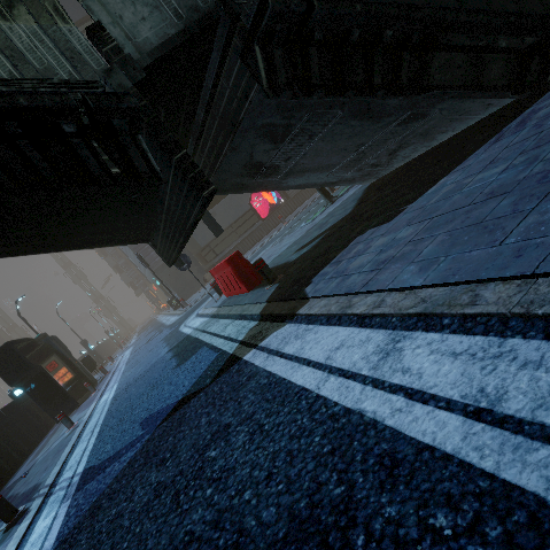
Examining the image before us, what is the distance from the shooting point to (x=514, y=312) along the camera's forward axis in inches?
76.2

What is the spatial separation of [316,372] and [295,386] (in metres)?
0.20

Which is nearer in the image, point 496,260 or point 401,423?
point 401,423

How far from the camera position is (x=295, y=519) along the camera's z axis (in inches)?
65.2

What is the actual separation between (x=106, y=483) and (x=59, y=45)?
14.9ft

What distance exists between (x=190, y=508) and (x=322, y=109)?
5095mm

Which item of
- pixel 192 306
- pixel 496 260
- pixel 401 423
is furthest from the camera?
pixel 192 306

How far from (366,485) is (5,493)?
1120 cm

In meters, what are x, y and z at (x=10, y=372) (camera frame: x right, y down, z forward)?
(-10.36, 3.81, 13.34)

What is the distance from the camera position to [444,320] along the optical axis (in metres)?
2.35

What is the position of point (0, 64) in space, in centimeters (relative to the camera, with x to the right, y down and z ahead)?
(-246, -186, 330)

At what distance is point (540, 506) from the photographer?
3.63ft

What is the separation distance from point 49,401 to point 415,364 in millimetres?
16566

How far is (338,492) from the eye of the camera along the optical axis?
1.64 metres

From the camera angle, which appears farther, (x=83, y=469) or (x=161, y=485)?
(x=83, y=469)

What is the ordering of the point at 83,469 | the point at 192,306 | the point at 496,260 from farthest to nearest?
the point at 192,306 > the point at 83,469 > the point at 496,260

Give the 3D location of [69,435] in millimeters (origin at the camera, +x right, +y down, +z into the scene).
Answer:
(-5645, 4402, 9296)

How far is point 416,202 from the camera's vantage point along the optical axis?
504 cm

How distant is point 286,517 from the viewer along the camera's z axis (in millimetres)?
1706

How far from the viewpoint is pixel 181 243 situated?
19.5ft

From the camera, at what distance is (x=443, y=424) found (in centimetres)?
161

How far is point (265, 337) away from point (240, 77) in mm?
3194

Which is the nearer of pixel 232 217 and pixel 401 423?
pixel 401 423
